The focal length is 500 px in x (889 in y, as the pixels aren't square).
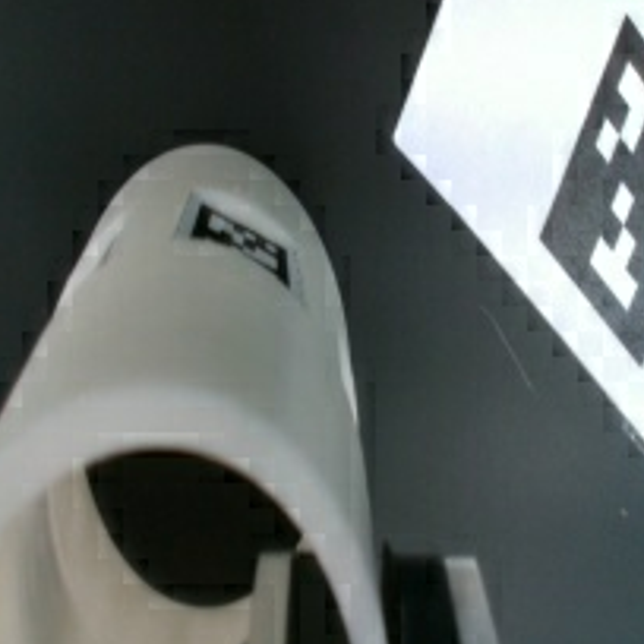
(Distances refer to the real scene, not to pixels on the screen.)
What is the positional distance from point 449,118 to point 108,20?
10.5cm

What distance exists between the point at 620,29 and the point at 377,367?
3.96 inches

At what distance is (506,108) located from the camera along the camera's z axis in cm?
16.1

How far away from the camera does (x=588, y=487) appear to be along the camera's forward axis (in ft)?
0.59

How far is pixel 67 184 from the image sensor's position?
0.15 metres

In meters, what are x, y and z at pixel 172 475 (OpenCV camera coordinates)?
(-0.049, 0.028, 0.163)

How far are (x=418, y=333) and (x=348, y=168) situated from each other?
39mm

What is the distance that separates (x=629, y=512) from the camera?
0.596ft

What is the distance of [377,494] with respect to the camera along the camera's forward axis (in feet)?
0.56

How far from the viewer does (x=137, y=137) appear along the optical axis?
152 millimetres

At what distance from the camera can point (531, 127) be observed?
0.16 meters

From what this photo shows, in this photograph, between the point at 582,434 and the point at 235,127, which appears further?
the point at 582,434

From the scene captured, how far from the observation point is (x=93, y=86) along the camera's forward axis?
5.89 inches

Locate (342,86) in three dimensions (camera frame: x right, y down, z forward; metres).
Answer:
(0.006, -0.041, 0.156)

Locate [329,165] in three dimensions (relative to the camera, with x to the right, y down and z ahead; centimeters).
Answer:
(0.3, -2.8, 15.8)

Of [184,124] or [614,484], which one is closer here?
[184,124]

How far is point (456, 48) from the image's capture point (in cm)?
15.8

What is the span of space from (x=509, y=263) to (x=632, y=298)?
46 millimetres

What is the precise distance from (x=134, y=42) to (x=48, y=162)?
33mm

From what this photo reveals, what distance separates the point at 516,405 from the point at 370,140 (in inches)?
2.87
